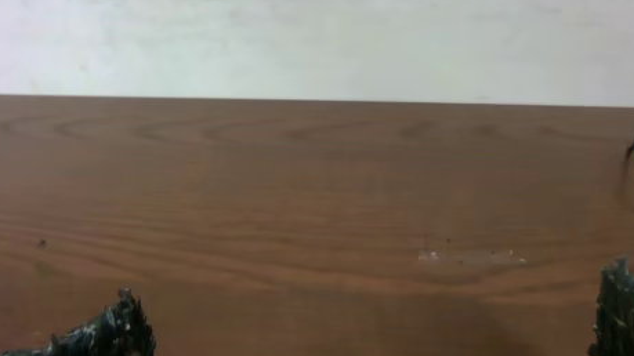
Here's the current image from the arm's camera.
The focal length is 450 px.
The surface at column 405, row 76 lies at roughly 22.9 in from the camera.
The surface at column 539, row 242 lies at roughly 14.0 in from the camera.
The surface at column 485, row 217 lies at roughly 15.3 in from the camera.
